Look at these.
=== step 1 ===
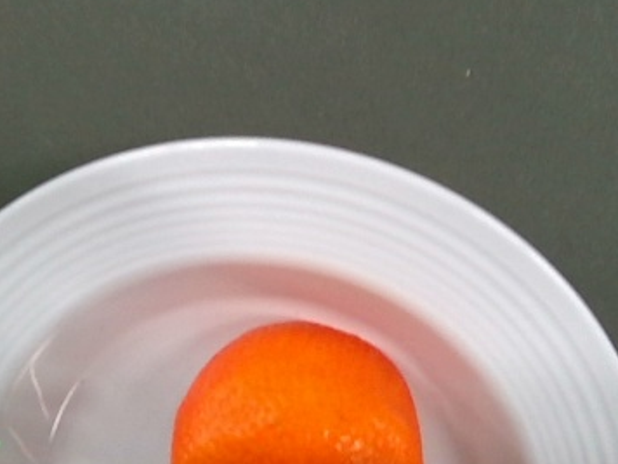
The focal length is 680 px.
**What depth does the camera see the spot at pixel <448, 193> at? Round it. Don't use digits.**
Six inches

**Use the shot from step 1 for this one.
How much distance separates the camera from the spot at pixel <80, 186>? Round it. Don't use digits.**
Seven inches

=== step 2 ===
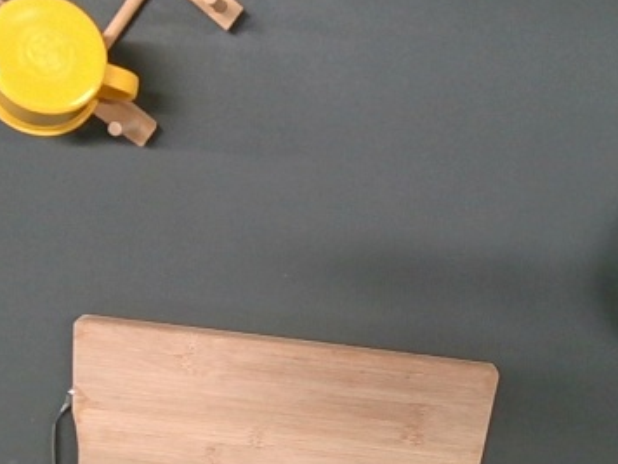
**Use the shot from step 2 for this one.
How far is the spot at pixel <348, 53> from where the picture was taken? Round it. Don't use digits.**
Nineteen inches

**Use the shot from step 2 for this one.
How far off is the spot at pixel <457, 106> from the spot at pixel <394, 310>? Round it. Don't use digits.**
Six inches

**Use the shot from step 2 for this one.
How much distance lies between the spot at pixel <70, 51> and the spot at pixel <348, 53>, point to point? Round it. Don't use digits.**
Seven inches

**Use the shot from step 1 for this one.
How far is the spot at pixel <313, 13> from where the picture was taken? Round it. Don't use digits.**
Eight inches

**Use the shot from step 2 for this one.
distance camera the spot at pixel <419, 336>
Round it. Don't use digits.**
Twenty inches

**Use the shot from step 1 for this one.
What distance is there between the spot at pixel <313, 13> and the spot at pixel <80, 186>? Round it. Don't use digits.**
Three inches

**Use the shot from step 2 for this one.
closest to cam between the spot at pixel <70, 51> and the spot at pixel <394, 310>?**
The spot at pixel <70, 51>

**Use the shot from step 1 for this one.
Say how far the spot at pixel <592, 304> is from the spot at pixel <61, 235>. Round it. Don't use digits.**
Six inches

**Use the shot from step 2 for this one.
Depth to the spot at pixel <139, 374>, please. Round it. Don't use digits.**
Twenty inches

